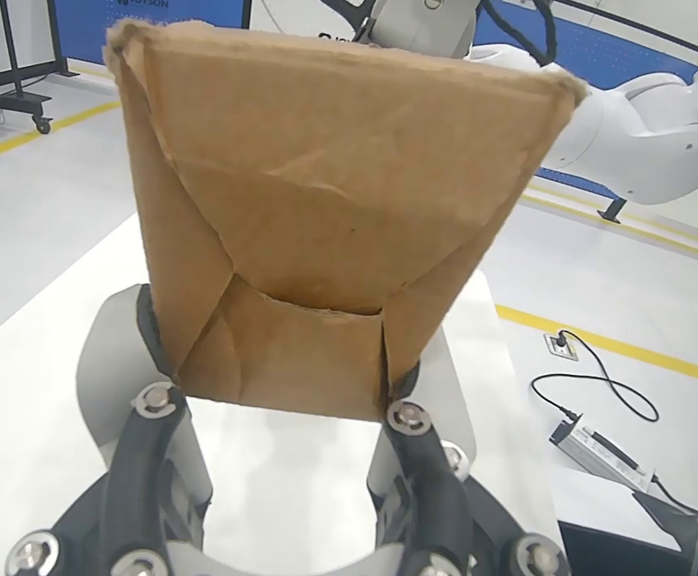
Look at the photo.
### Does the carton at (317, 193) lie beyond 100 mm of the camera?
No

### How far off is the spot at (90, 90) from whoever took this picture in millimeters?
2752

### please estimate depth for the spot at (420, 364)
[millimeters]
108

### Say the depth of the spot at (494, 258). [millimeters]
2208

### Give the depth of the spot at (139, 429) relative to the camera. [millimeters]
71

